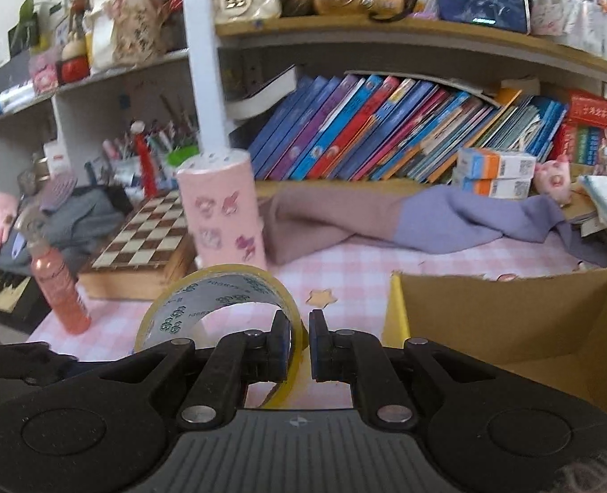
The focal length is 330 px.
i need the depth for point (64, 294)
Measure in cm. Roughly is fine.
33
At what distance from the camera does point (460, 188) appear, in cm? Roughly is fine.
50
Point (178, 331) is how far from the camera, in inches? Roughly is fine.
6
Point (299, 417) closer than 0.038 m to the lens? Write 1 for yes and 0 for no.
0
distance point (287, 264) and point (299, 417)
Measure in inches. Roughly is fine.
16
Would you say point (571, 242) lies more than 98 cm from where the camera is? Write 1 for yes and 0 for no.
0
